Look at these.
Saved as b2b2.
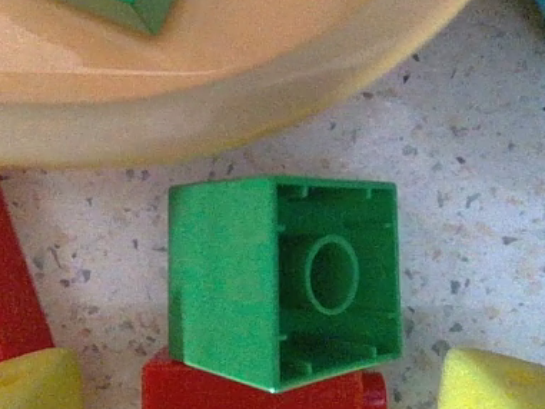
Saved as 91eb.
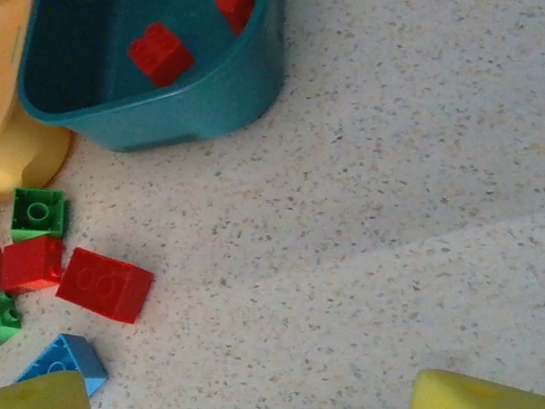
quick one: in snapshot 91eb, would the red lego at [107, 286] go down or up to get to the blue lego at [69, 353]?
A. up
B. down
B
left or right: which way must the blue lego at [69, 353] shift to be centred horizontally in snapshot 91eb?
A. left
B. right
B
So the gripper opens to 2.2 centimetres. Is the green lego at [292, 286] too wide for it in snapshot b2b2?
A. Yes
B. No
A
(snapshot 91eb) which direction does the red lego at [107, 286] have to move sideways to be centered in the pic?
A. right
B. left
A
